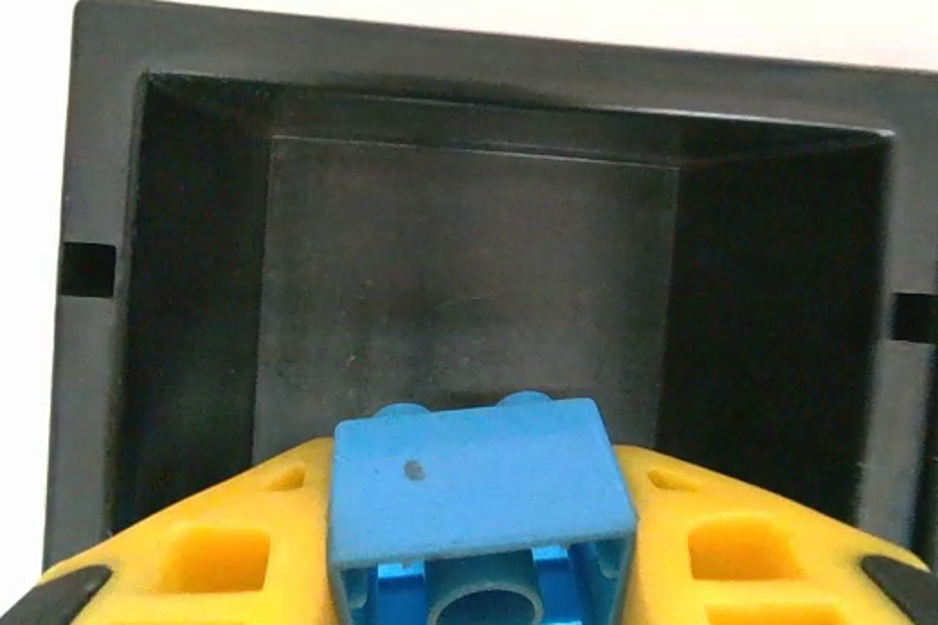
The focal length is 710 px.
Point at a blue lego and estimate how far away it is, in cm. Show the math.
Pixel: (481, 532)
Opposite edges: (330, 524), (634, 524)
Span in the image = 634 − 330 = 304 px
Actual span ≈ 2.9 cm
Distance from the camera = focal length × actual span / span in the image = 710 × 2.9 / 304 = 6.8 cm
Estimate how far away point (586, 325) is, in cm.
17.0
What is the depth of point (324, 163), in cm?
16.4
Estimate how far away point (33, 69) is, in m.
0.162
